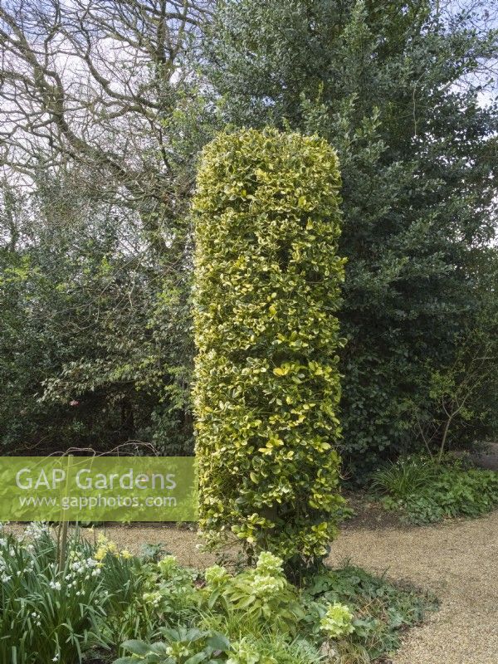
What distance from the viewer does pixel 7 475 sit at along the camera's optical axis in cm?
630

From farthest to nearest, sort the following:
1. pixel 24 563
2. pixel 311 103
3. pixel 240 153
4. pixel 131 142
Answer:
pixel 131 142 → pixel 311 103 → pixel 240 153 → pixel 24 563

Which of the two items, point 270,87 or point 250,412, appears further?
point 270,87

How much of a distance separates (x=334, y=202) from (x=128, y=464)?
4.00 meters

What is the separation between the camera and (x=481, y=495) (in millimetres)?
6500

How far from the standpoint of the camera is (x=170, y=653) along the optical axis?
7.76 ft

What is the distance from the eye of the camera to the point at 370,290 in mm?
5820

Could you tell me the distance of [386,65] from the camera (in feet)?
19.7

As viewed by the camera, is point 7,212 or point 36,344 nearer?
point 36,344

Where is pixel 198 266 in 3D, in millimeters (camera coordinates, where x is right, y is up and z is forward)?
(-349, 458, 4023)

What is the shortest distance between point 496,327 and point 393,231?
2.01 meters

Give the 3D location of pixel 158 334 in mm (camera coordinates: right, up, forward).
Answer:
(-966, -31, 6211)

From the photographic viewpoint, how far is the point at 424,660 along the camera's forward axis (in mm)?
2895

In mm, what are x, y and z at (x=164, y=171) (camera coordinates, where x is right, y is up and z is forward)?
(-1017, 1938, 6988)

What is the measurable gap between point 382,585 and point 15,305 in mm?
5628

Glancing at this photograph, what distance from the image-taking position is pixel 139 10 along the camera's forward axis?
860cm

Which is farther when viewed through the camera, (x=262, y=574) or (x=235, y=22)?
(x=235, y=22)

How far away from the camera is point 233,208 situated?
377 centimetres

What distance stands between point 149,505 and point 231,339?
317 centimetres

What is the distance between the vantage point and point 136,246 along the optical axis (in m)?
6.92

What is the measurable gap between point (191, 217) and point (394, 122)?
8.32 feet

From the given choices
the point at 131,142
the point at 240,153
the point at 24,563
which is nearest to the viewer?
the point at 24,563

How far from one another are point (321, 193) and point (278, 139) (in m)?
0.59
